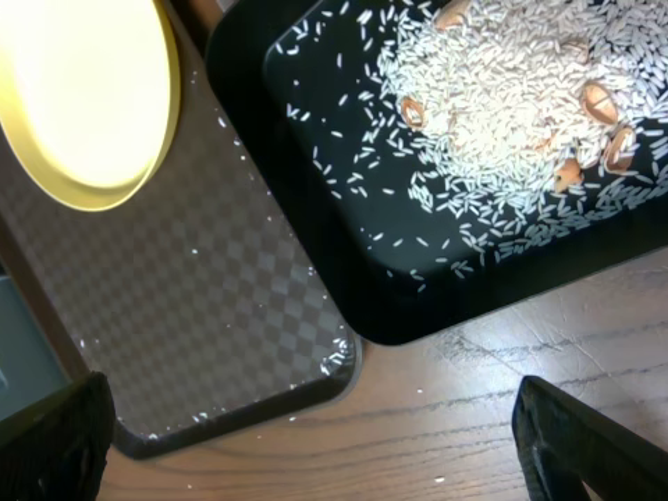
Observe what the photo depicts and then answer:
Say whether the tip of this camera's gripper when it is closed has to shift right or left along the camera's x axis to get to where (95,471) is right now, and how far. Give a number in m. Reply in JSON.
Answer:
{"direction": "left", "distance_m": 0.045}

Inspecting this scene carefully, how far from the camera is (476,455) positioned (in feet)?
0.891

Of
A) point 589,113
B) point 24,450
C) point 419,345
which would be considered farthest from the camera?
point 419,345

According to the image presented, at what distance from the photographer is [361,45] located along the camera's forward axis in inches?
9.11

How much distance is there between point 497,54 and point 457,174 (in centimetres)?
5.6

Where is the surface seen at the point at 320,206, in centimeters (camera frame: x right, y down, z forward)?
(-0.8, -2.5, 26.2)

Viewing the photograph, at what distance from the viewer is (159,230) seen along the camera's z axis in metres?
0.323

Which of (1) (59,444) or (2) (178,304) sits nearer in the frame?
(1) (59,444)

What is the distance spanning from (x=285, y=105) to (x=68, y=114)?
0.186m

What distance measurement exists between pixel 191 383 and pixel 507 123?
290mm

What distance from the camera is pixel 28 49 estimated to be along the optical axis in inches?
12.63

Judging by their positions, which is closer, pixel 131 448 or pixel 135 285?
pixel 135 285

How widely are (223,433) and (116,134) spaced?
23.8 centimetres

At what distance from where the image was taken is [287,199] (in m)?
0.252

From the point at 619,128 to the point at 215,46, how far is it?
0.623 feet

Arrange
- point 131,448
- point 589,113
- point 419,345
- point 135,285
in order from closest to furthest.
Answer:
point 589,113 < point 419,345 < point 135,285 < point 131,448

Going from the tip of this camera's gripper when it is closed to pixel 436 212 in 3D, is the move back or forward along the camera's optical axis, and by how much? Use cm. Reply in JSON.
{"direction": "forward", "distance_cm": 14.5}

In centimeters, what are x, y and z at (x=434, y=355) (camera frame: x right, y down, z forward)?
(5.8, 6.1, 26.5)

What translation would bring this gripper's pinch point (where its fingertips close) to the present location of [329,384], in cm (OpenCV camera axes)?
(0.2, 5.3, 19.9)

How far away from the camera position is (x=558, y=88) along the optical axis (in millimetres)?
200

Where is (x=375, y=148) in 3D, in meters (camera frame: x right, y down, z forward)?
(0.022, -0.055, 0.244)

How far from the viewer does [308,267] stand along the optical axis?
0.921 ft

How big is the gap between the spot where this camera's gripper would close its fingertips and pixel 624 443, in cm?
5.6

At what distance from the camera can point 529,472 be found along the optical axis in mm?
99

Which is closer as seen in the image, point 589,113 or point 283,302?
point 589,113

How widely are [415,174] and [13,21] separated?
31.2cm

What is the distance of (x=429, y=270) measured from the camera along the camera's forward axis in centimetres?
25.0
